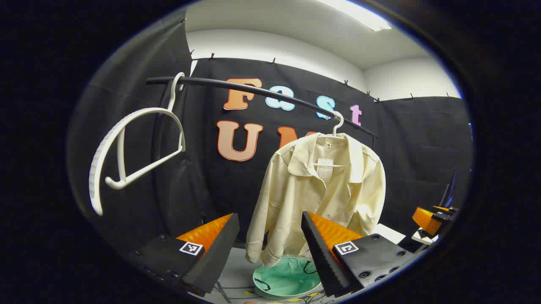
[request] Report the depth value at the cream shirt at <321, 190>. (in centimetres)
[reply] 37.5cm
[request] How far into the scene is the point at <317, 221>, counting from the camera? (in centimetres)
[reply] 11.2cm
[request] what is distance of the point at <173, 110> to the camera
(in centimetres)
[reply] 69.6cm
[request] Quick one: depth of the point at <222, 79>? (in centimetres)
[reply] 89.7cm
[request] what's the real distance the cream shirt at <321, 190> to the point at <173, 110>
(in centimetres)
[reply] 97.8cm
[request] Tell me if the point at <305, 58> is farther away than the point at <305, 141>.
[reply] yes
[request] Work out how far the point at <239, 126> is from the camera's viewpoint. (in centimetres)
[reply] 94.9cm
